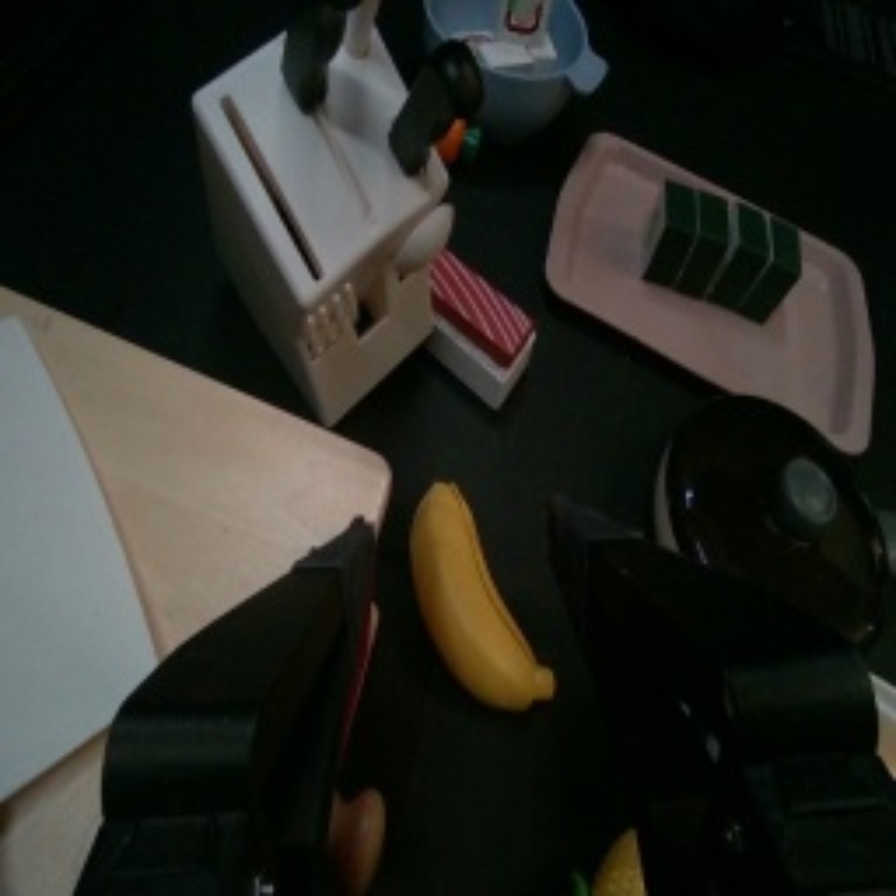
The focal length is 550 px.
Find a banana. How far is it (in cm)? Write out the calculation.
Pixel: (477, 603)
Edge pixels: (425, 625), (496, 588)
Apparent size = sqrt((496 - 425)^2 + (625 - 588)^2) = 80 px
True size ≈ 3.4 cm
Distance = focal length * true size / apparent size = 550 * 3.4 / 80 = 23.4 cm
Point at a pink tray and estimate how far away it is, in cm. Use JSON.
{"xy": [799, 351], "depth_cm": 37.8}
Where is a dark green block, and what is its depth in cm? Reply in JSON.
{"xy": [729, 246], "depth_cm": 35.1}
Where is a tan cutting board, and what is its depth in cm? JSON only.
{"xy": [141, 526], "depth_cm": 14.4}
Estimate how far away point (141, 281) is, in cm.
31.9
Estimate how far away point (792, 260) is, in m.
0.355
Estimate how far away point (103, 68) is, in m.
0.388
